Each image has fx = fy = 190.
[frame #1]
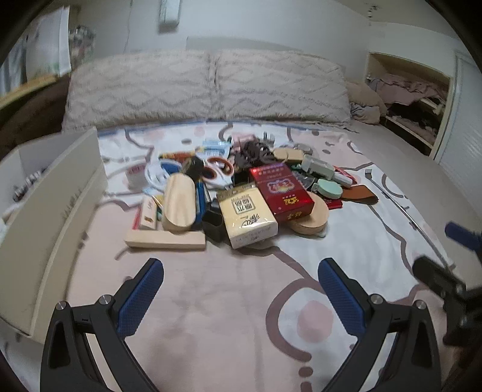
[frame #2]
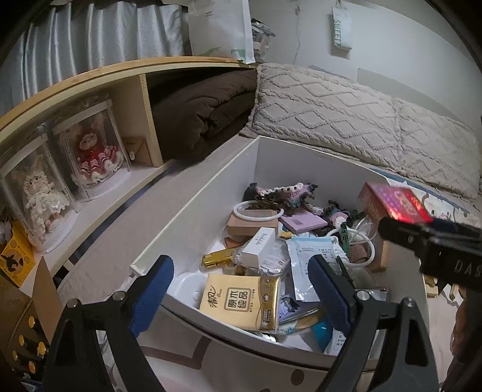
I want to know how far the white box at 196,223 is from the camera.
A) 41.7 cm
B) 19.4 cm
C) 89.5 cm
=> B
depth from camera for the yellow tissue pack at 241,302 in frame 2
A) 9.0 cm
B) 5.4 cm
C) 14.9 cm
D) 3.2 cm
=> C
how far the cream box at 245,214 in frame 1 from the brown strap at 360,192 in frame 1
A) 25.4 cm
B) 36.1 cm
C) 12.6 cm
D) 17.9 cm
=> A
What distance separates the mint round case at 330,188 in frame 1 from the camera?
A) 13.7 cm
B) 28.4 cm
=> B
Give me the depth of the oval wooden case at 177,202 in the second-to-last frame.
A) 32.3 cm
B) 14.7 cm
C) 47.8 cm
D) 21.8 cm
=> D
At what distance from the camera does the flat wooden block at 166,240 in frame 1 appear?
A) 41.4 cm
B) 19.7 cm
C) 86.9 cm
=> B
